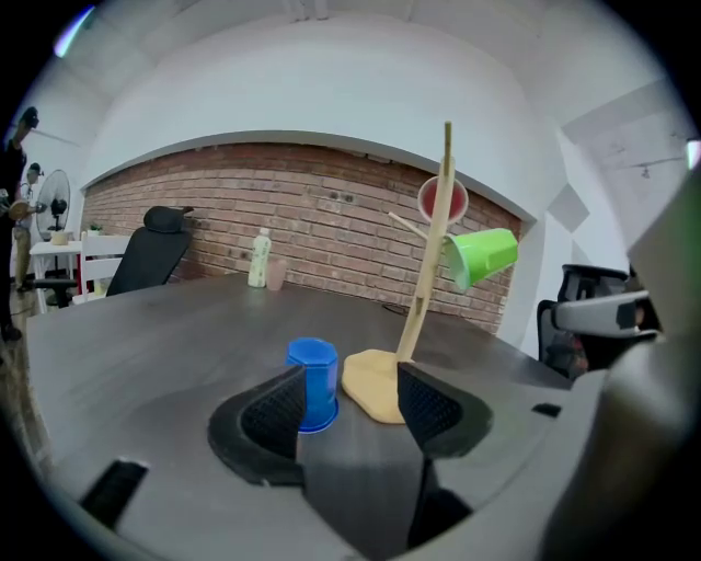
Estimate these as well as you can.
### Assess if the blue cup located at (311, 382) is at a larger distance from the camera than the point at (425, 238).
No

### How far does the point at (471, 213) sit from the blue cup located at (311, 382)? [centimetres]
Roughly 102.4cm in a straight line.

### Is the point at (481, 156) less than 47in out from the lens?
Yes

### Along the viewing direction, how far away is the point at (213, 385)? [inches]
About 5.6in.

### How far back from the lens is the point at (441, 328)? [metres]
0.565m, roughly.

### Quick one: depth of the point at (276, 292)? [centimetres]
Estimated at 58.2cm.

